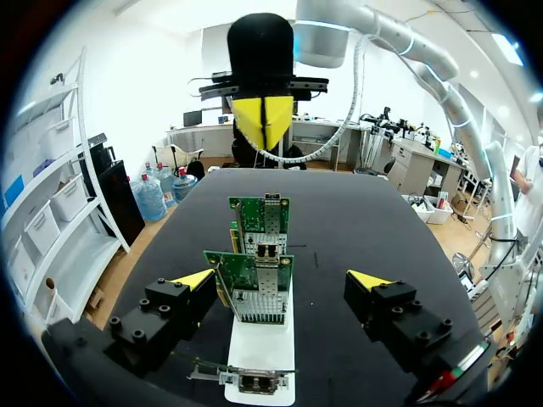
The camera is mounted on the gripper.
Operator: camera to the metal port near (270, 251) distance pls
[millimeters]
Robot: Estimated at 109 mm.
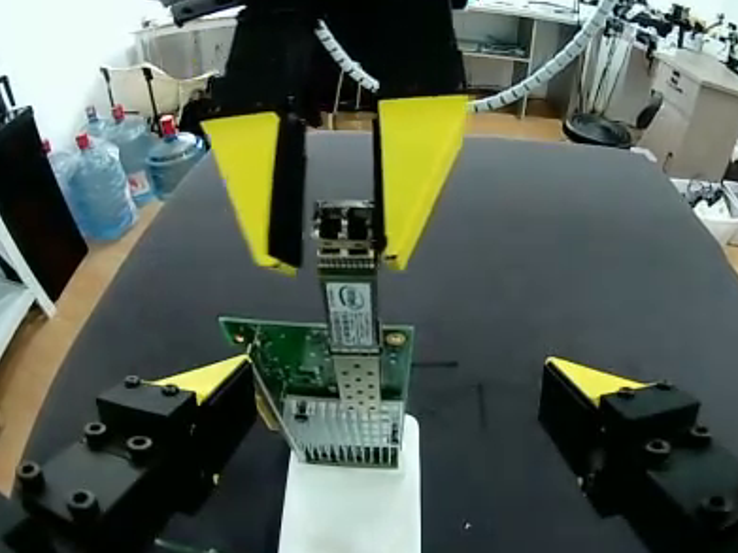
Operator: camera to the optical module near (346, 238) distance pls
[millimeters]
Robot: Estimated at 94 mm.
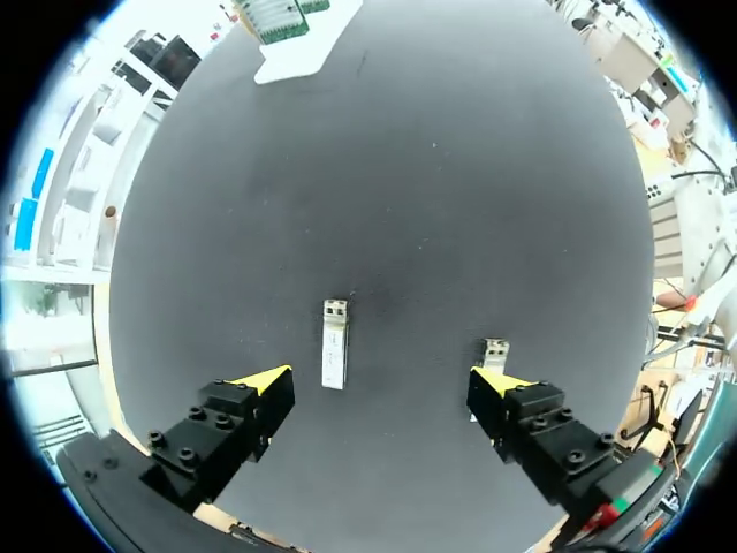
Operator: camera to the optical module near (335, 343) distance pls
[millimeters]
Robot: Estimated at 141 mm.
